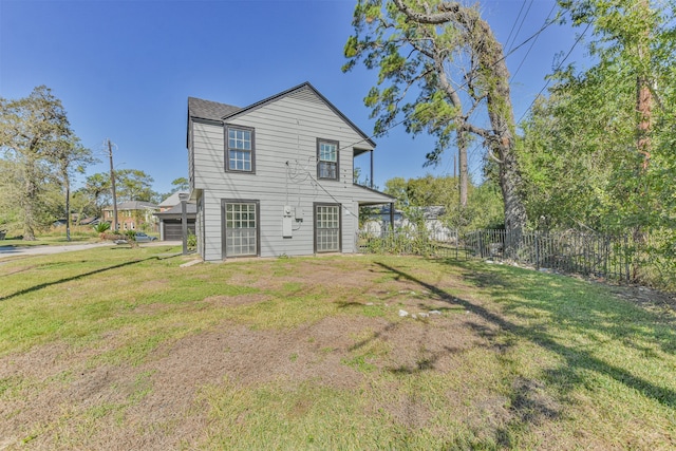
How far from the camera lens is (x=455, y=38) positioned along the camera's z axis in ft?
31.7

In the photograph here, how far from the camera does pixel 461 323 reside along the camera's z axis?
3701 mm

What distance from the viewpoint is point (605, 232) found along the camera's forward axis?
669 cm

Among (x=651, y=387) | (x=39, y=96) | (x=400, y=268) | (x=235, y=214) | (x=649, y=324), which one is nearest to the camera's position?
(x=651, y=387)

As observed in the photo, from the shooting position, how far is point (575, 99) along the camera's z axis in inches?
274

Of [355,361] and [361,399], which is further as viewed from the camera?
[355,361]

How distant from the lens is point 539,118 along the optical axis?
9188 mm

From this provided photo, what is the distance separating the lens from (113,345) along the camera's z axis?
310 centimetres

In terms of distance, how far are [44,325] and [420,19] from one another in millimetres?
12032

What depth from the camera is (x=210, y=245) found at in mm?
9320

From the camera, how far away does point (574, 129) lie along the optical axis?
770 cm

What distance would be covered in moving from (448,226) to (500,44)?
9528mm

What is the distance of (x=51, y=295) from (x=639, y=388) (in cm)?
846

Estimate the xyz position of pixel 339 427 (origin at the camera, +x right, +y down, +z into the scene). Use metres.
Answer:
(0.01, 1.38, 1.85)

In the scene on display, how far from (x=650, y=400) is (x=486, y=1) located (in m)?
11.6

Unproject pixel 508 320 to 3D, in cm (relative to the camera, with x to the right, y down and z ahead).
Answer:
(242, 135, 383)

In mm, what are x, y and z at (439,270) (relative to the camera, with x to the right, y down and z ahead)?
(2929, 1305, 7773)

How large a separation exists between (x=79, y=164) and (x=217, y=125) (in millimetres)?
27363

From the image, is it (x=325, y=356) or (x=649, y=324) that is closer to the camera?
(x=325, y=356)

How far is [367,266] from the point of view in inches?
335

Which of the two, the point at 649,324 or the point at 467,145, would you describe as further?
the point at 467,145

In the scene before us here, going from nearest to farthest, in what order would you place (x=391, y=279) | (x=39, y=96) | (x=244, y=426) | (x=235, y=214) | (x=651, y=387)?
(x=244, y=426)
(x=651, y=387)
(x=391, y=279)
(x=235, y=214)
(x=39, y=96)

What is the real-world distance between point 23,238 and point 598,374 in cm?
3825
